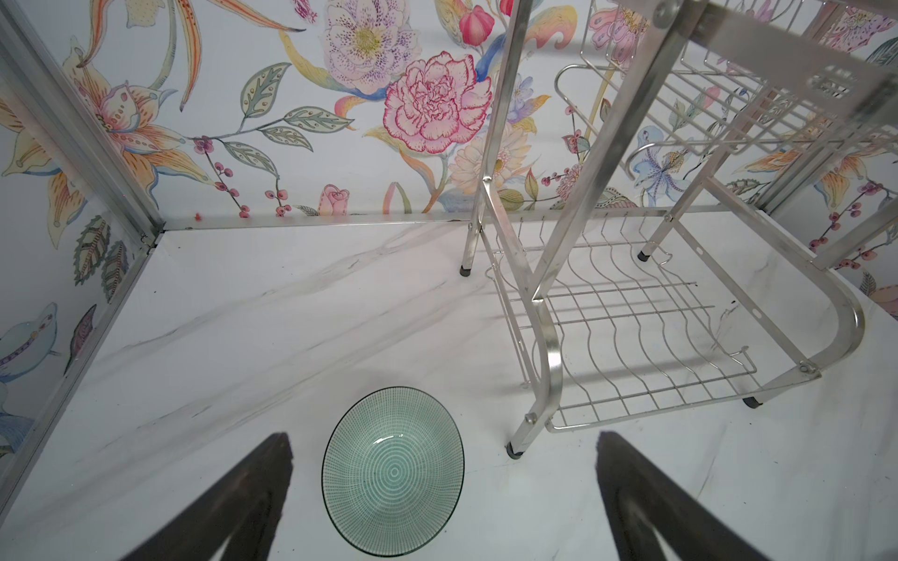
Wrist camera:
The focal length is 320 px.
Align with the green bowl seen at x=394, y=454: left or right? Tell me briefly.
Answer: The green bowl seen at x=394, y=454? left.
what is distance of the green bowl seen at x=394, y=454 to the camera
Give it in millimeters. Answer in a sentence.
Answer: I'd say 295 mm.
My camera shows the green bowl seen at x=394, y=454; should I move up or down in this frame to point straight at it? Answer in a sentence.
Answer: Nudge it down.
